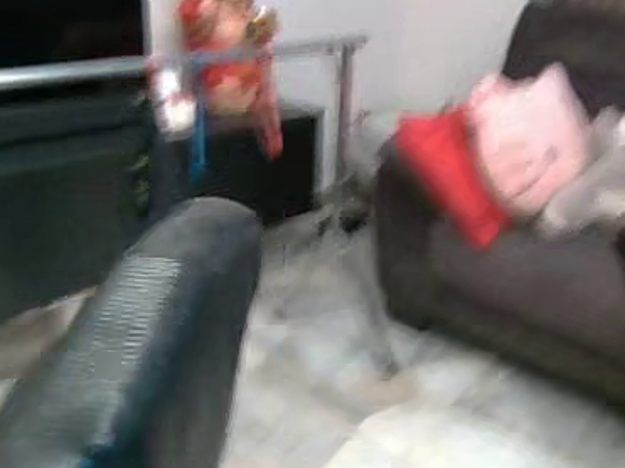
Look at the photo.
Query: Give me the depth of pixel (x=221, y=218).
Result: ~95 millimetres
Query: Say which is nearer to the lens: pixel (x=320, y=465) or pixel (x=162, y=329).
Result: pixel (x=162, y=329)
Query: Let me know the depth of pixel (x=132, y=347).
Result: ~68 millimetres
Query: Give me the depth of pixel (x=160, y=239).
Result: ~84 millimetres
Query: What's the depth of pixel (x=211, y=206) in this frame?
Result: ~102 millimetres
